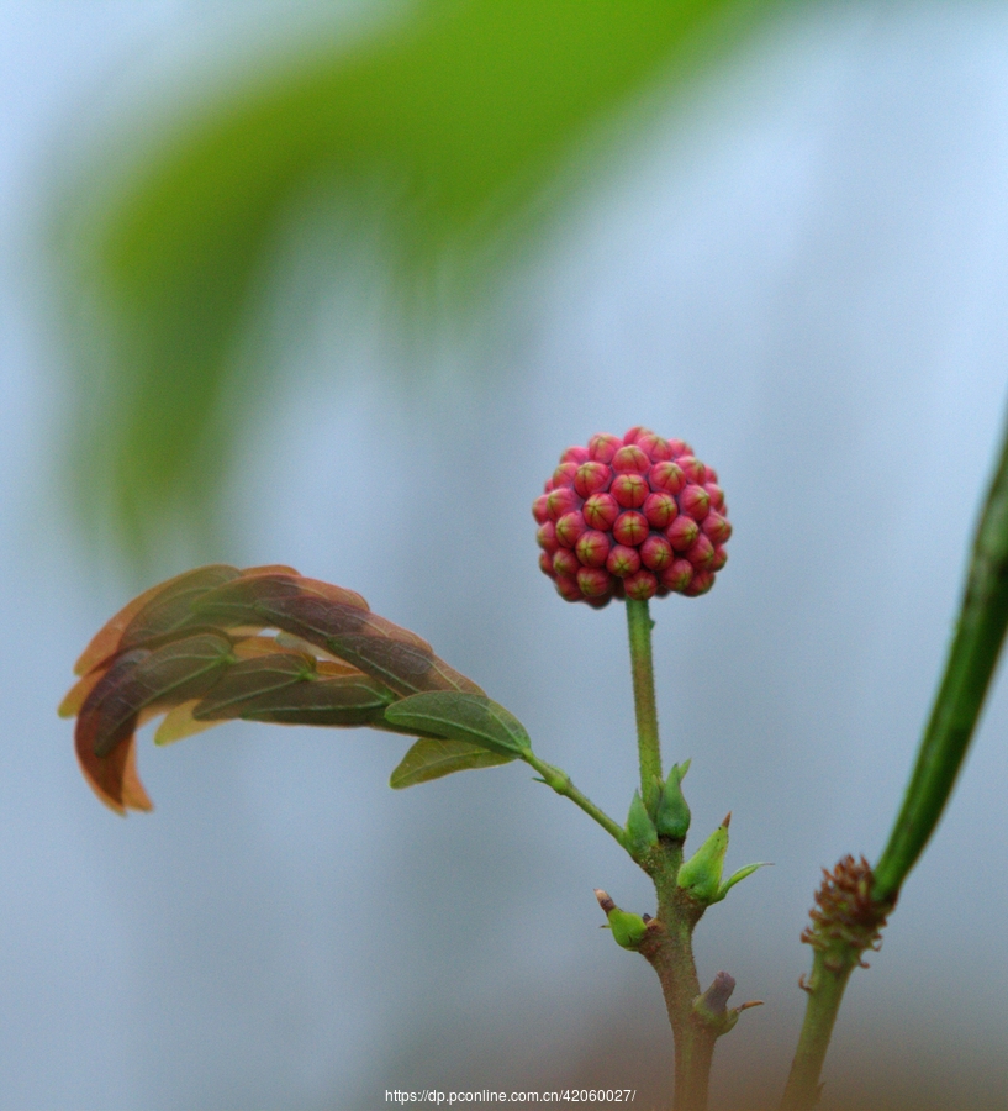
What distance is there between the small green bud seen at (706, 867) and the green leaflet seen at (462, 720)?
=> 20 mm
The green flower stem seen at (644, 699) is how far from the camera?
=> 119 mm
distance from camera to the developing bud cluster seen at (631, 521)?
=> 124 mm
Is point (982, 657) more remote from the camera than the green leaflet seen at (462, 720)? (yes/no)
=> No
Out of point (624, 493) and point (940, 756), which is closer in?
=> Point (940, 756)
